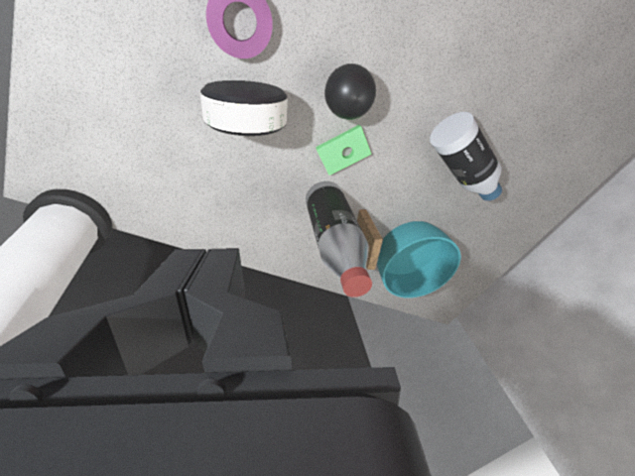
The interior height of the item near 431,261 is 50 mm.
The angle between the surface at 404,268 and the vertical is 89 degrees.
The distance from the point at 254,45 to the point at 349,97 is 108 mm.
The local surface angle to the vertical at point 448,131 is 0 degrees.
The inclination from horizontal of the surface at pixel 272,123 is 38 degrees.
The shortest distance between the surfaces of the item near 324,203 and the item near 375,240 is 30 mm.
